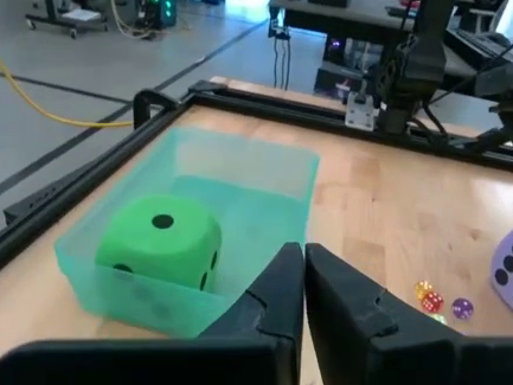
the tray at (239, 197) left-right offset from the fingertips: Left 0.05 m.
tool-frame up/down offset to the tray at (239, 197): Down 0.12 m.
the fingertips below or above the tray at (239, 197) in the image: Below.
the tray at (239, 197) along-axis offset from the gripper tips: 0.35 m.
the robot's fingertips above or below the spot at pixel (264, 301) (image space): Above.
